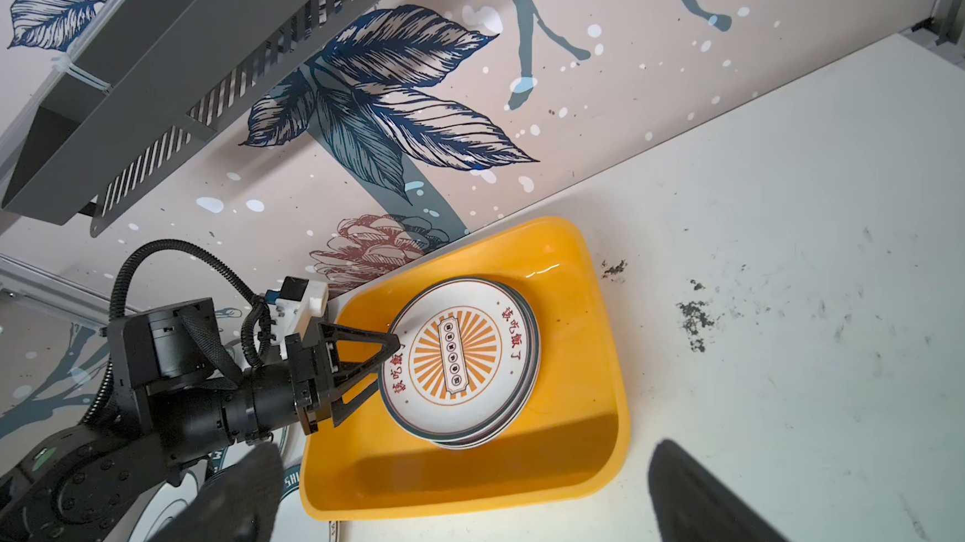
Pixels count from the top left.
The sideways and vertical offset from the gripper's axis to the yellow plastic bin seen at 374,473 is 11 centimetres to the left and 33 centimetres down.
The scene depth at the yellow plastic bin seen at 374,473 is 44 centimetres.
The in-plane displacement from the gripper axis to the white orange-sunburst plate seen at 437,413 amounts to 3 centimetres to the left and 24 centimetres down.
